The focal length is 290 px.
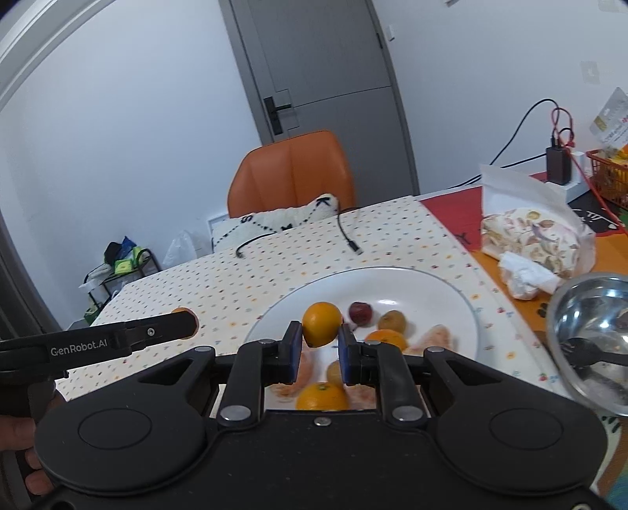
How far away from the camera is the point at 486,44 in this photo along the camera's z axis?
0.649 metres

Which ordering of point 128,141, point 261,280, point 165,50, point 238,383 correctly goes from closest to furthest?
point 238,383 < point 261,280 < point 165,50 < point 128,141

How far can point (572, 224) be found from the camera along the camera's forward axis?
221mm

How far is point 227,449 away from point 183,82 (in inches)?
76.63

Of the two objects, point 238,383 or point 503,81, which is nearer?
point 238,383

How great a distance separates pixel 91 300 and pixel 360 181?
2207 mm

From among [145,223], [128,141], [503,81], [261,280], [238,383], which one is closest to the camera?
[238,383]

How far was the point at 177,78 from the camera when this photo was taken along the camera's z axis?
138.8 centimetres

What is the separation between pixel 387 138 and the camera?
169.1 cm

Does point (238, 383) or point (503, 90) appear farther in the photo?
point (503, 90)

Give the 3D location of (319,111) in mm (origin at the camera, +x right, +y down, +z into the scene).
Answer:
(-16, -875, 1585)

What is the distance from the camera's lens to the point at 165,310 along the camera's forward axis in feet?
1.474

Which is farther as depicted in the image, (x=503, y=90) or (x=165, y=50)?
(x=165, y=50)

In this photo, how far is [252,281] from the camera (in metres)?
0.456

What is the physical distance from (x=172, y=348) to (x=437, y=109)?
4.625 feet

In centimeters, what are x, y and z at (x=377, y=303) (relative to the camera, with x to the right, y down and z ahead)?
(5.8, 4.7, 30.5)

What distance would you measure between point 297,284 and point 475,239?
0.266m

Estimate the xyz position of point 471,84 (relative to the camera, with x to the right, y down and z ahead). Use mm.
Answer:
(558, -651, 851)

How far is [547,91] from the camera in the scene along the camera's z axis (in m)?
0.510

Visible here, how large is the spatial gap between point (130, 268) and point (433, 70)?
2105 millimetres

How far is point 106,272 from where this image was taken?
1.685 metres

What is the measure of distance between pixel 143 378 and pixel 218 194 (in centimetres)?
185.1

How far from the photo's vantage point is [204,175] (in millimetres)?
1693
